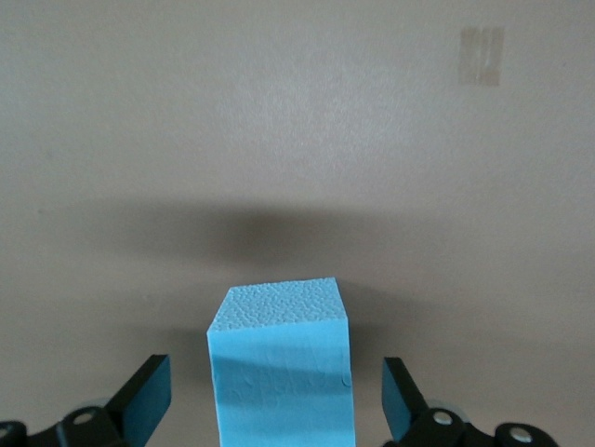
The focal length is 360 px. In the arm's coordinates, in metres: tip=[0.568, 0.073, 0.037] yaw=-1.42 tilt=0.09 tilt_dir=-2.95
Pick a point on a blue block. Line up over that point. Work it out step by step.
Blue block: at (277, 335)
Where the gripper would land: (277, 364)
Error right in the image ≈ 0.001 m
Error up in the image ≈ 0.019 m
Image right, in the arm's axes = (cos(yaw), sin(yaw)) = (cos(-1.42), sin(-1.42)) = (0.150, -0.989)
Image up, in the arm's axes = (-sin(yaw), cos(yaw)) = (0.989, 0.150)
Move = error right × image right + error up × image up = 0.001 × (0.150, -0.989) + 0.019 × (0.989, 0.150) = (0.019, 0.002) m
Target = tip + move = (0.568, 0.073) + (0.019, 0.002) = (0.587, 0.075) m
Distance to move = √(0.019² + 0.002²) = 0.019 m
Lined up before moving (within 0.02 m)? 0.019 < 0.02, so yes
